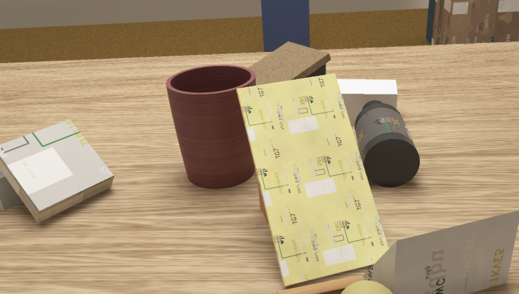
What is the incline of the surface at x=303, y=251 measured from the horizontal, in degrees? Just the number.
47
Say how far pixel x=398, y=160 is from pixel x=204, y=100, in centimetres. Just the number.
20.1
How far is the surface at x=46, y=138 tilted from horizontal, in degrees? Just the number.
35
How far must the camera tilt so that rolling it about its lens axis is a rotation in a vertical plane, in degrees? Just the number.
26
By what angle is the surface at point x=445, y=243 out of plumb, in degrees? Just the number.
0
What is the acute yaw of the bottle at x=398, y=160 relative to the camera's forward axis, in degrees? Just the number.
6
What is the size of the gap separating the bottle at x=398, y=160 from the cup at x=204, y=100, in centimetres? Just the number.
11.2
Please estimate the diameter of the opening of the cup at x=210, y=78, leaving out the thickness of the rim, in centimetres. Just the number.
8.4
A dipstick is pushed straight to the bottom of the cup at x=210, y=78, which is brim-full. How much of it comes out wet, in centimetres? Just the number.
10.6
